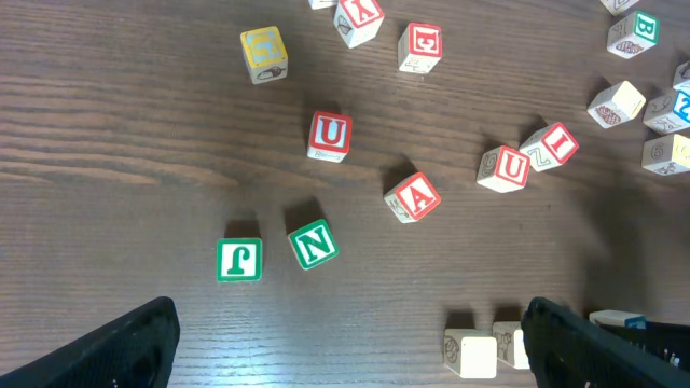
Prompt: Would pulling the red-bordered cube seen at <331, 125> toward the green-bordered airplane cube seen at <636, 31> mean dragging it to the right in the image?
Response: Yes

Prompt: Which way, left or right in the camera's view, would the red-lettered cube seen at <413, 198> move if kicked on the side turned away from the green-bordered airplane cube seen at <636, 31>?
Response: Right

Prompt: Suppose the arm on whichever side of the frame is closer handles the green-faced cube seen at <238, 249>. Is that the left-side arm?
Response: Yes

